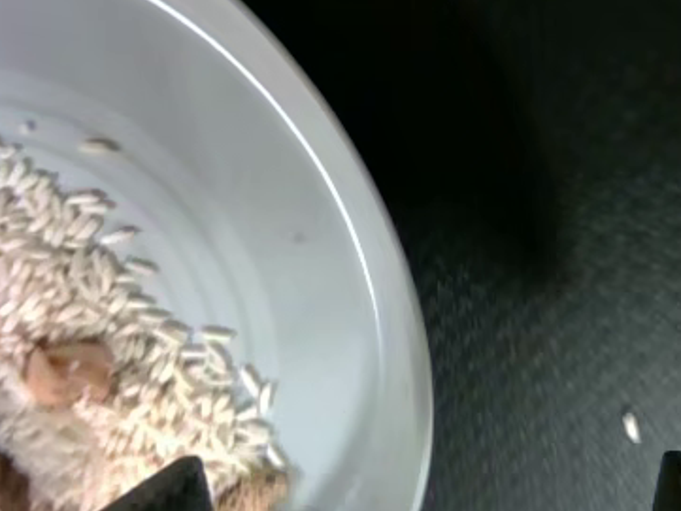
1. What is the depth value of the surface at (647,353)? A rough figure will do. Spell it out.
Five inches
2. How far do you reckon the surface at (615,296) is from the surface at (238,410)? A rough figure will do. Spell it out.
Three inches
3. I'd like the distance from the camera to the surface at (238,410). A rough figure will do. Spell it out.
Six inches
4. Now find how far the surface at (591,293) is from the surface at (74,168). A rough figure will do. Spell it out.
Four inches
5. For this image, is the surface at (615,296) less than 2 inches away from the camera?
No
